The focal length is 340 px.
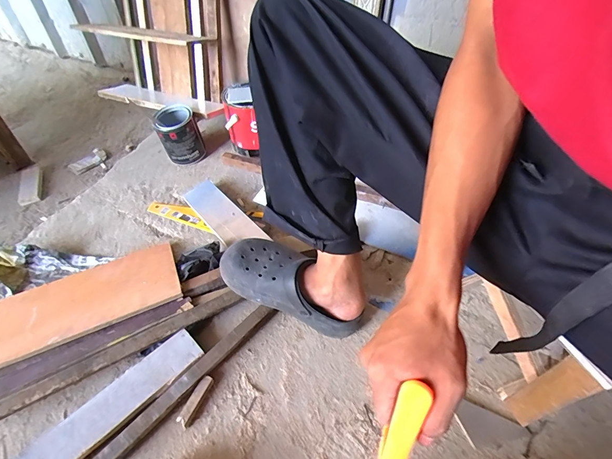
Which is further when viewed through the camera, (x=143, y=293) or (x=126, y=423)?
(x=143, y=293)

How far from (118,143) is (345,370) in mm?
997

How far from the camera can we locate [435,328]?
0.285m

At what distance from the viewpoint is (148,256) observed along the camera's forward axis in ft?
2.371

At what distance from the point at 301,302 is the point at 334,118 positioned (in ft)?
0.986

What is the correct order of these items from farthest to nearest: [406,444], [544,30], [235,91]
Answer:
1. [235,91]
2. [406,444]
3. [544,30]

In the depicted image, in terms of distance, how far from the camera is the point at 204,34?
3.138ft

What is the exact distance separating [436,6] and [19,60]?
180.3 cm

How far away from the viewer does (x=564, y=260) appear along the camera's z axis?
31.6cm

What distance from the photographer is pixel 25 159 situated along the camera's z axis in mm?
997

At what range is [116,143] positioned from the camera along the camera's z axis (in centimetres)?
109.3

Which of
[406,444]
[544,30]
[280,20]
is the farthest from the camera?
[280,20]

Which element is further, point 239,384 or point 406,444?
point 239,384

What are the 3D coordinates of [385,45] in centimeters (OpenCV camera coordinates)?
(9.3, -21.7, 40.9)

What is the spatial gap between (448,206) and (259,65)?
1.003ft

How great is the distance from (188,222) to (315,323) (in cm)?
40.8

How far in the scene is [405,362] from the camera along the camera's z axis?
0.275 meters

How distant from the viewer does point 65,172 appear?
100.0 cm

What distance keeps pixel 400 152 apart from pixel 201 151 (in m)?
0.689

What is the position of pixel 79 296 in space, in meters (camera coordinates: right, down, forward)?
(-0.446, 0.132, 0.657)

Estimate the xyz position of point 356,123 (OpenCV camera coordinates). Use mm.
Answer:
(60, -128, 417)

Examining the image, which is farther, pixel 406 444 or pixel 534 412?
pixel 534 412

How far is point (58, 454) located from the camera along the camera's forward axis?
1.564ft
